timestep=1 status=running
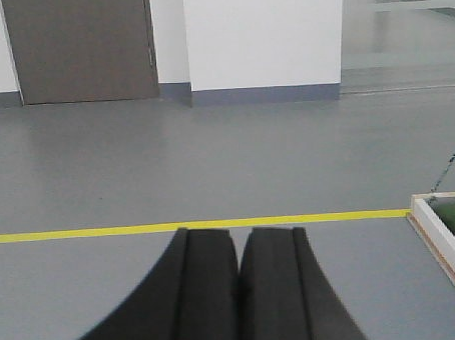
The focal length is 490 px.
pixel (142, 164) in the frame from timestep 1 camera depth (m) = 2.40
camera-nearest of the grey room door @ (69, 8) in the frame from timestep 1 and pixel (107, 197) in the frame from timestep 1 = pixel (107, 197) in the frame from timestep 1
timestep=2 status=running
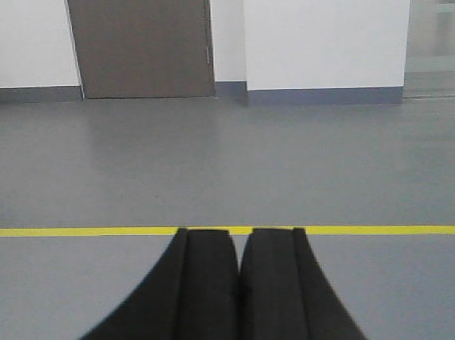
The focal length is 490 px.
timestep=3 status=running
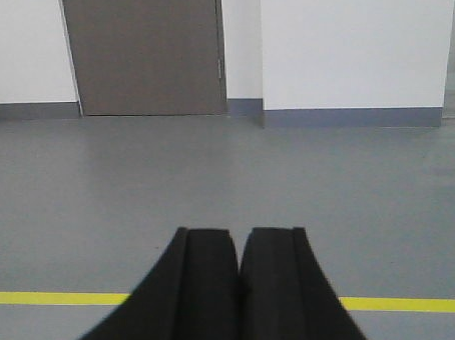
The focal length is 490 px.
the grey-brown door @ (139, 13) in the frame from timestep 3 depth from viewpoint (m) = 2.78
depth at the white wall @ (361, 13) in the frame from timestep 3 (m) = 2.41
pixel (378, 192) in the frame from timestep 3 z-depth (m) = 2.00
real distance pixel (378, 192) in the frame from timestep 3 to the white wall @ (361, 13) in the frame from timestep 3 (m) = 0.97
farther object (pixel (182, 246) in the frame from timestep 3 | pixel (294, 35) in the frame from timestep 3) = pixel (294, 35) in the frame from timestep 3
